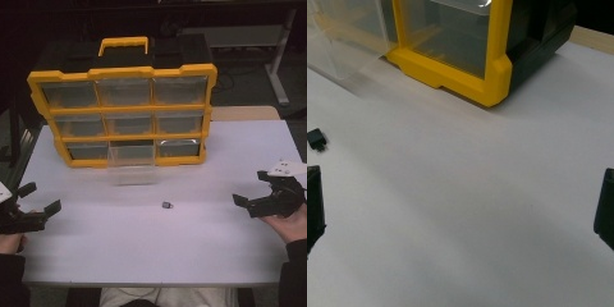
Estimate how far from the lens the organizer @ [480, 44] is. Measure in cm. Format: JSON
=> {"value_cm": 24.1}
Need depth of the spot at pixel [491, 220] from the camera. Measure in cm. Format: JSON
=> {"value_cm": 19.7}
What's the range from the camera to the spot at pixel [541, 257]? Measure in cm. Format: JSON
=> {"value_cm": 18.1}
